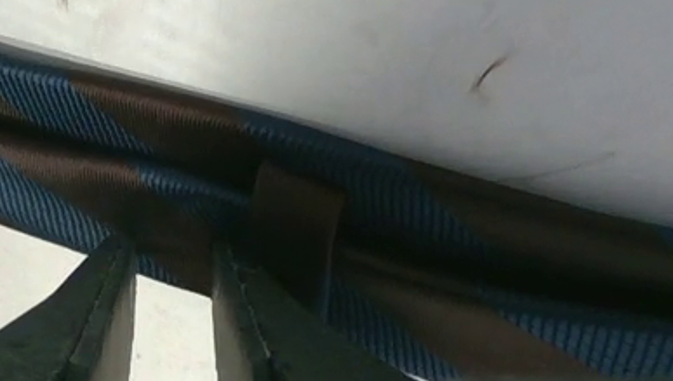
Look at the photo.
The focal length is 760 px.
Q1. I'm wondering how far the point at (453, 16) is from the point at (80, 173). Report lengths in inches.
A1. Around 3 inches

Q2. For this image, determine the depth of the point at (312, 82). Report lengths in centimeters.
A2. Around 11 centimeters

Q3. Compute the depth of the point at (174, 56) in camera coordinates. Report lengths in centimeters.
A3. Around 12 centimeters

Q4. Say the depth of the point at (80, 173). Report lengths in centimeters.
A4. Around 13 centimeters

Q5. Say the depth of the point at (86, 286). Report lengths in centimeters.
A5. Around 11 centimeters

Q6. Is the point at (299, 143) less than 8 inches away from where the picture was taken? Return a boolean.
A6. True

